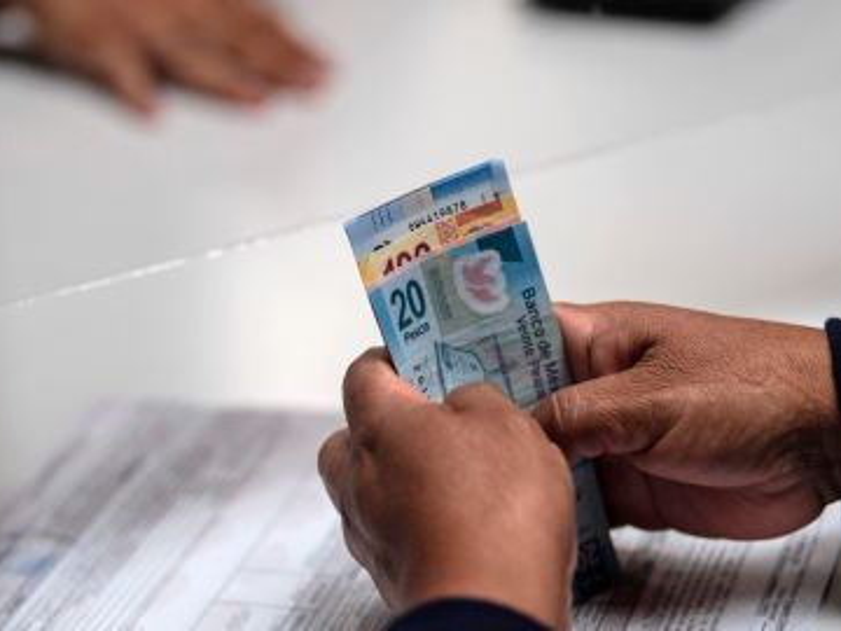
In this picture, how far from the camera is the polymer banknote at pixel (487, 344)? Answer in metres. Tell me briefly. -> The range from the camera to the polymer banknote at pixel (487, 344) is 0.722 m.
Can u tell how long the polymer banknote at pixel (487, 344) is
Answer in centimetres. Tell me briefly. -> The estimated length of the polymer banknote at pixel (487, 344) is 14.2 cm.
